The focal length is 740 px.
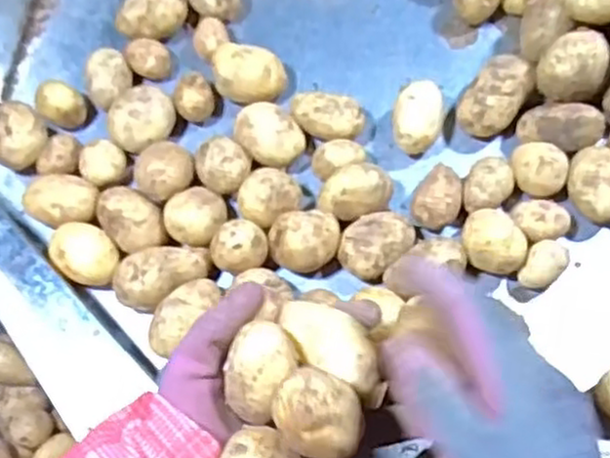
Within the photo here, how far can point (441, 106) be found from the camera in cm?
52.0

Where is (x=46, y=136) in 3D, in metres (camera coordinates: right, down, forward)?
(-0.186, -0.066, 0.545)

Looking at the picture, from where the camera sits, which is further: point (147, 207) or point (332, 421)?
point (147, 207)

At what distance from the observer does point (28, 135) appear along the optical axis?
0.536m

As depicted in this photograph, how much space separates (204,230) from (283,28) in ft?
0.616

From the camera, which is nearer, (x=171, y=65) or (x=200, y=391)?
(x=200, y=391)

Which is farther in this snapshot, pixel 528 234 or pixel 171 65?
pixel 171 65

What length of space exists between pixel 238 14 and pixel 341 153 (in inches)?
6.22

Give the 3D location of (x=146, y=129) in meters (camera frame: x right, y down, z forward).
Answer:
(-0.111, -0.069, 0.532)

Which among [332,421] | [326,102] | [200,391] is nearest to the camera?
[332,421]

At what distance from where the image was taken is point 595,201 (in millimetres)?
476

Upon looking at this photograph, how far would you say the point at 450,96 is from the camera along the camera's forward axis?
1.775 ft

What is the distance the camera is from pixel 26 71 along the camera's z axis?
1.915ft

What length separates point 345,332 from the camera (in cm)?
38.5

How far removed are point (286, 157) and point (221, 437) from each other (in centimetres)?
22.1

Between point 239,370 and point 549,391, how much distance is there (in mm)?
149

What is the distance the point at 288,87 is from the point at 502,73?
158 millimetres

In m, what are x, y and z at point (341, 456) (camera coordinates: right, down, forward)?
(0.017, 0.105, 0.336)

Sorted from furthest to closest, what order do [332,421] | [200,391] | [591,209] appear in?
[591,209]
[200,391]
[332,421]

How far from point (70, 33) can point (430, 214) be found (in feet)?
1.057

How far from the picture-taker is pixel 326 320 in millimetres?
391

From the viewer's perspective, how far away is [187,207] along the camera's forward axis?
495 millimetres

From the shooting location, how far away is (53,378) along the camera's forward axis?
0.511 meters
